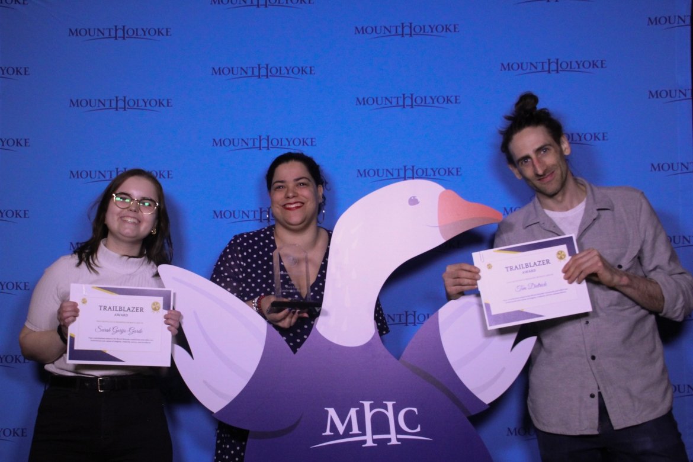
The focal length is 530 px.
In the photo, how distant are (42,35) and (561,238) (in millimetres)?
2021

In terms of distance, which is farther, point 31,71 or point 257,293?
point 31,71

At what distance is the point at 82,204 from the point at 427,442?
1511 mm

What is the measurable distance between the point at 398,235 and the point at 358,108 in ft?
2.41

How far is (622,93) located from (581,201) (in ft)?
2.33

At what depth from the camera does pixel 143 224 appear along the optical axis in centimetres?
158

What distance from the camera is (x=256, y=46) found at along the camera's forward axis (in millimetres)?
2047

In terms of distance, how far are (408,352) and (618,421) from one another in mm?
585

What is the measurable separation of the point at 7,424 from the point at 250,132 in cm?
141

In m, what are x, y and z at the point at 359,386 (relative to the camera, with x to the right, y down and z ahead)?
(0.04, 0.43, 1.46)

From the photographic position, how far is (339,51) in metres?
2.05

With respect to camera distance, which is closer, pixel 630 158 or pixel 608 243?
pixel 608 243

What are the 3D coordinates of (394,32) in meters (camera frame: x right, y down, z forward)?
(0.19, -0.77, 2.05)

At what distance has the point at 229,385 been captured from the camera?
4.67 ft

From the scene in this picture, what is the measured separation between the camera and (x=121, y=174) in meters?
1.63

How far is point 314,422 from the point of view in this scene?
1.43 m

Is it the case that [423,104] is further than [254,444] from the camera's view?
Yes

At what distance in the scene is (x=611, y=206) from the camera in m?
1.54

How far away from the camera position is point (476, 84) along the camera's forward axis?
2.04m

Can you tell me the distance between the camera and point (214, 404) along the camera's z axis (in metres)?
1.42

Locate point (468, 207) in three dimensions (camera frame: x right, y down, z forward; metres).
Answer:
(0.35, -0.07, 1.50)
